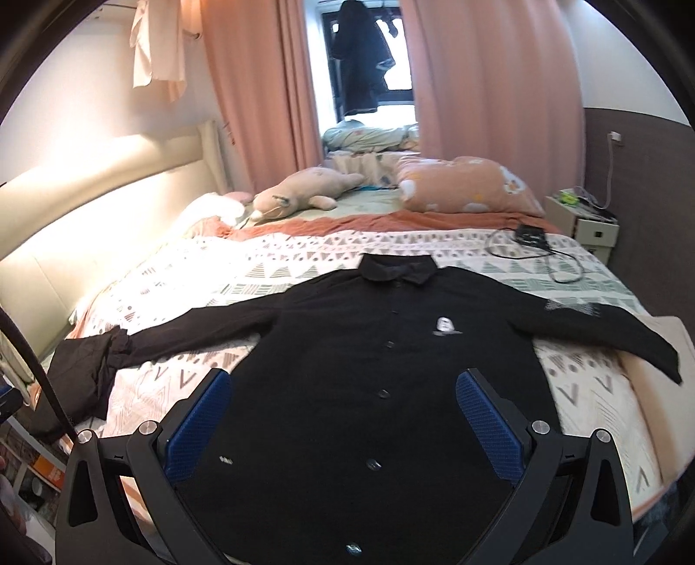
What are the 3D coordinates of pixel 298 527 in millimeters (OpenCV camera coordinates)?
(-47, 228, 197)

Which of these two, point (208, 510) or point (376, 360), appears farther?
point (376, 360)

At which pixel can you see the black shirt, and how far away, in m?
(369, 370), 0.383 m

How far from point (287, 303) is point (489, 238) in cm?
62.0

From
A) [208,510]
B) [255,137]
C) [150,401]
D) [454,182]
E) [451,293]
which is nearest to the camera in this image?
[208,510]

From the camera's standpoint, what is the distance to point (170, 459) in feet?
0.195

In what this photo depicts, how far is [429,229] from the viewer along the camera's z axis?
85.7 cm

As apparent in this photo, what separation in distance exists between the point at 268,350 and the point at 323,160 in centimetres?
147.5

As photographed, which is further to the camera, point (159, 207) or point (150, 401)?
point (159, 207)

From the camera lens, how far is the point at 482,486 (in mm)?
206

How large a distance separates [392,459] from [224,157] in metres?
1.995

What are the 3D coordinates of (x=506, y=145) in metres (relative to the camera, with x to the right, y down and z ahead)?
(0.942, -0.890, 1.222)

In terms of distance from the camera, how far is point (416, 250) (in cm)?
74.3

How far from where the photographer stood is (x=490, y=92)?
1.075 meters

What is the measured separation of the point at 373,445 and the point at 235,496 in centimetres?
16.9

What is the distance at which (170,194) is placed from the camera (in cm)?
121.0

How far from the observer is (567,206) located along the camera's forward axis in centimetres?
112.5

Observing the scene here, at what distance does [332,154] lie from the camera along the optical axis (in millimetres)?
1606
